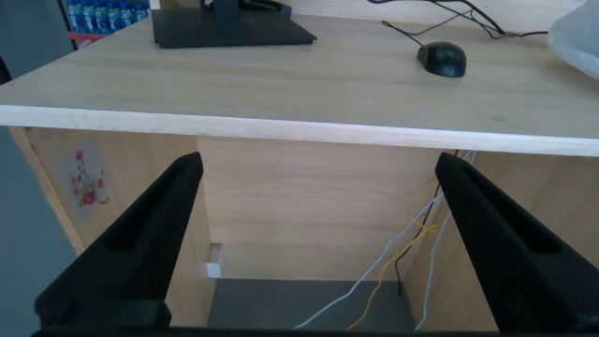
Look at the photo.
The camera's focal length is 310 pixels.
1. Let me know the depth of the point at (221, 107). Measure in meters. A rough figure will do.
approximately 0.26 meters
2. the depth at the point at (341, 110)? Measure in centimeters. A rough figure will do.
approximately 28 centimeters
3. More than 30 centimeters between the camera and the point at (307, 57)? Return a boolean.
true
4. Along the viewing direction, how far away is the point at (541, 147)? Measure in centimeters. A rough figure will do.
approximately 27 centimeters
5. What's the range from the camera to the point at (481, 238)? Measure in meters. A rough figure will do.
approximately 0.10 meters
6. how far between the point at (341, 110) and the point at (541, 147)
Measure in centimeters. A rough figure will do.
approximately 18 centimeters
